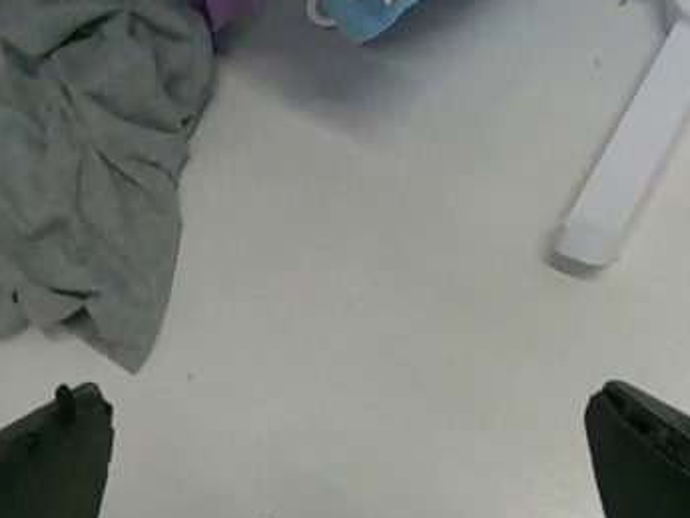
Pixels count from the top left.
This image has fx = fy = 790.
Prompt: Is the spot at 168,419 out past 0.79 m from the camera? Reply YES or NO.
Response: NO.

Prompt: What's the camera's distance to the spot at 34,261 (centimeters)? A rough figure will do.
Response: Approximately 48 cm.

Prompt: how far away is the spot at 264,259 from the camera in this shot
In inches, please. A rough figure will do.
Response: It's about 18 in away.

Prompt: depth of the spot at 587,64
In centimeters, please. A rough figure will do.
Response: It's about 46 cm away.

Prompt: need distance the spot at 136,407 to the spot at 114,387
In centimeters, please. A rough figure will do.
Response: Around 2 cm, point to point.

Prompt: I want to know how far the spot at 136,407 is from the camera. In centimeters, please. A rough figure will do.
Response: About 44 cm from the camera.

